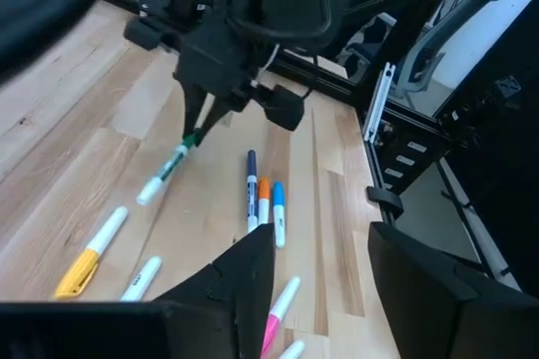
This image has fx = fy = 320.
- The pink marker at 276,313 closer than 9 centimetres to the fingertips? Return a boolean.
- False
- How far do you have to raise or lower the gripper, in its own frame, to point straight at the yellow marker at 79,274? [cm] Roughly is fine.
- Move the gripper 9 centimetres down.
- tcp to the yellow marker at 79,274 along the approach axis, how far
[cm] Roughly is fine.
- I'd say 10 centimetres.
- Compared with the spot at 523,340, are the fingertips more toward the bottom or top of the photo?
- The fingertips are nearer the top of the photo than the spot at 523,340.
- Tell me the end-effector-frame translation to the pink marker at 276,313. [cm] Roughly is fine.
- Go 3 centimetres left, 14 centimetres down and 12 centimetres forward.
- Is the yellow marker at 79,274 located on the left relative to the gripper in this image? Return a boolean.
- True
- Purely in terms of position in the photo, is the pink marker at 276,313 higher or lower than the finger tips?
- In the photo, the pink marker at 276,313 appears lower than the finger tips.
